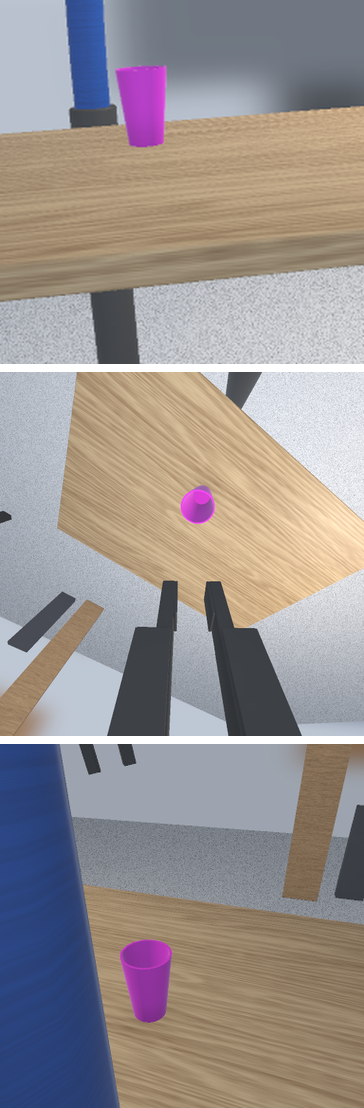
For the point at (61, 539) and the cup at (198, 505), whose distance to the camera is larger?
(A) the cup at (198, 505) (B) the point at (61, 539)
(B)
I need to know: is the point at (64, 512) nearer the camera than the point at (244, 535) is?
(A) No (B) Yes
(A)
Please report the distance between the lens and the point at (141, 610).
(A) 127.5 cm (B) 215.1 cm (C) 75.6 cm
(B)
